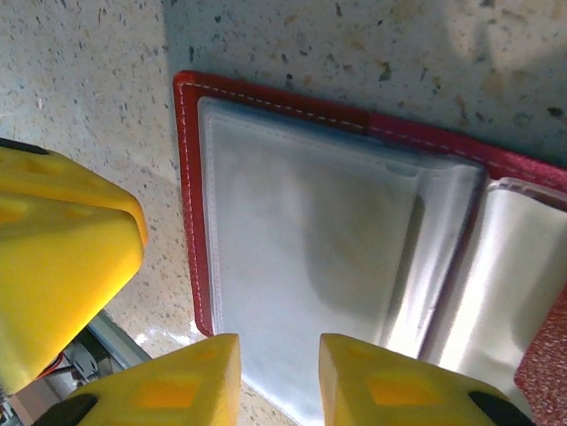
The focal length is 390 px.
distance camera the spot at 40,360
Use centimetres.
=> Around 8 cm.
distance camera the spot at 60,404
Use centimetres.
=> It's about 6 cm away.
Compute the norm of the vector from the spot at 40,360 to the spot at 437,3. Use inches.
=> Estimated: 4 in.
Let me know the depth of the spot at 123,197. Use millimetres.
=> Roughly 102 mm from the viewpoint.
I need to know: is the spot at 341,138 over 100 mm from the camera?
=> no
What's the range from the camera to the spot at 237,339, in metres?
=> About 0.09 m from the camera.
